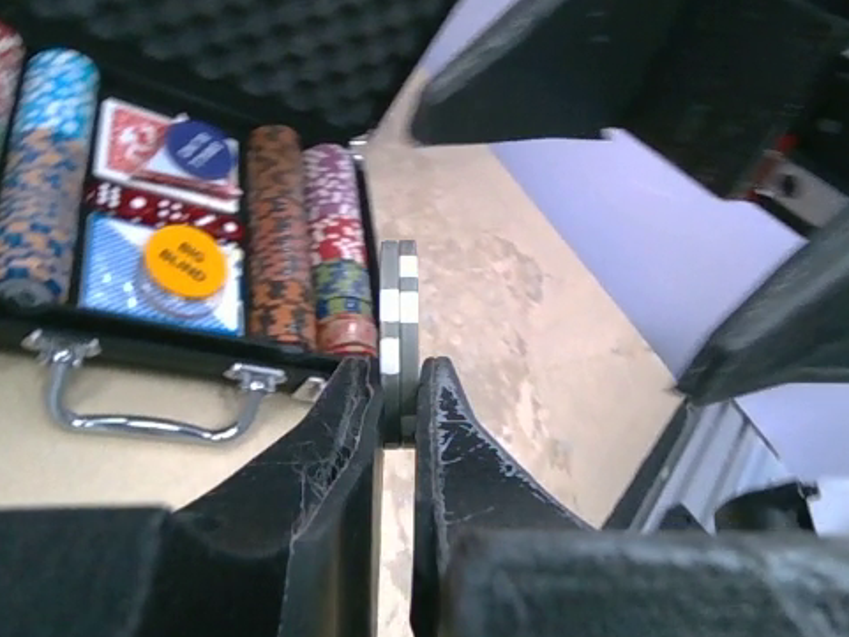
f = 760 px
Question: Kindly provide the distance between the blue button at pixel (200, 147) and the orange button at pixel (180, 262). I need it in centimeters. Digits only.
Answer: 9.9

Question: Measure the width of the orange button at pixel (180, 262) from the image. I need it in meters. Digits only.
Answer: 0.048

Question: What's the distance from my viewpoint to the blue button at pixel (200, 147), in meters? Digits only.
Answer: 0.499

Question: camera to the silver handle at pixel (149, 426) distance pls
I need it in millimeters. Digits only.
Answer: 398

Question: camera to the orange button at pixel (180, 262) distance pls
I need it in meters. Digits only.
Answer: 0.434

